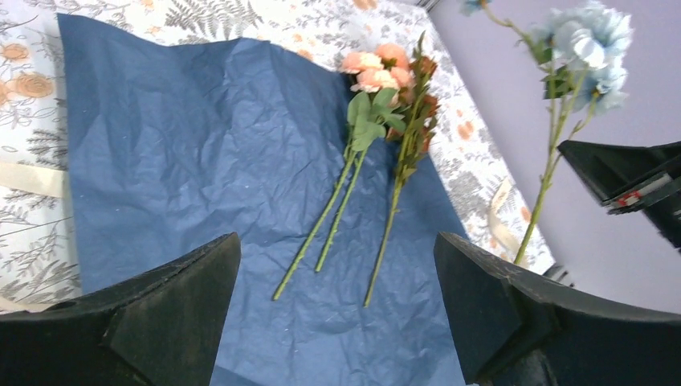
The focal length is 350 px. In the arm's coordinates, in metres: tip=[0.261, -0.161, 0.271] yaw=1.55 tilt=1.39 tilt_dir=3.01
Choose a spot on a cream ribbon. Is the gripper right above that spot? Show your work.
Cream ribbon: at (43, 181)
Going straight down, the gripper lands at: (199, 317)
Gap right in the image ~ -0.158 m
Gap up in the image ~ 0.104 m
Image right, in the arm's axes = (cos(yaw), sin(yaw)) = (cos(1.55), sin(1.55)) = (0.021, 1.000)
Image up, in the arm's axes = (-sin(yaw), cos(yaw)) = (-1.000, 0.021)
Move = gap right * image right + gap up * image up = -0.158 * (0.021, 1.000) + 0.104 * (-1.000, 0.021) = (-0.107, -0.156) m
New position = tip + move = (0.261, -0.161) + (-0.107, -0.156) = (0.154, -0.317) m
Length of the move = sqrt((-0.107)**2 + (-0.156)**2) = 0.189 m
Lined up (within 0.02 m)? 0.189 >= 0.02, so no
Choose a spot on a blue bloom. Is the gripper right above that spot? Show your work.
Blue bloom: at (604, 80)
Going straight down, the gripper lands at: (199, 317)
Gap right in the image ~ 0.327 m
Gap up in the image ~ 0.247 m
Image right, in the arm's axes = (cos(yaw), sin(yaw)) = (cos(1.55), sin(1.55)) = (0.021, 1.000)
Image up, in the arm's axes = (-sin(yaw), cos(yaw)) = (-1.000, 0.021)
Move = gap right * image right + gap up * image up = 0.327 * (0.021, 1.000) + 0.247 * (-1.000, 0.021) = (-0.240, 0.332) m
New position = tip + move = (0.261, -0.161) + (-0.240, 0.332) = (0.021, 0.171) m
Length of the move = sqrt((-0.240)**2 + 0.332**2) = 0.410 m
Lined up (within 0.02 m)? 0.410 >= 0.02, so no
